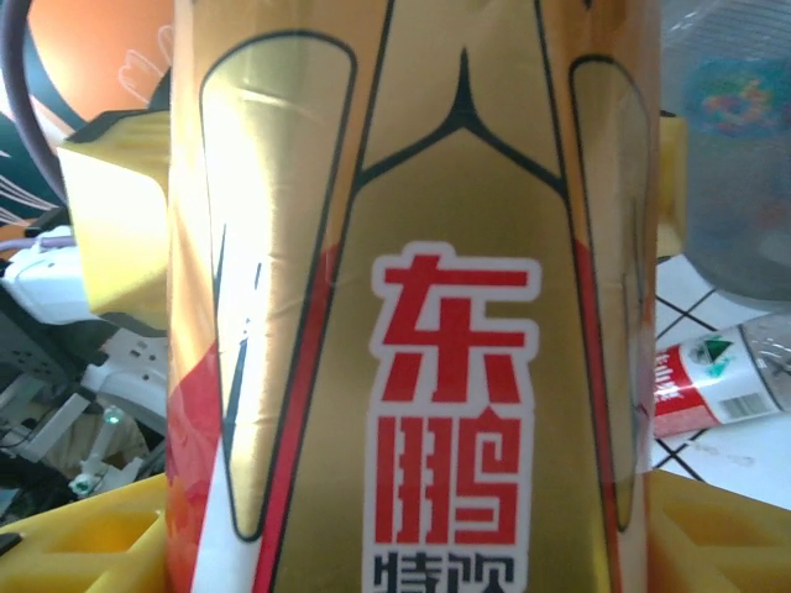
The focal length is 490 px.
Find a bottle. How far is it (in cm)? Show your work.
Pixel: (723, 377)
Endpoints: (713, 334), (732, 421)
Span in the image = √((732 - 713)² + (421 - 334)²) = 89 px
Real span ≈ 6.1 cm
Distance from the camera = focal length · real span / span in the image = 490 · 6.1 / 89 = 33.6 cm
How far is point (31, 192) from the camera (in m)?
0.48
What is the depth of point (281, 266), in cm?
5.3
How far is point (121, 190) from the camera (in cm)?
8.2
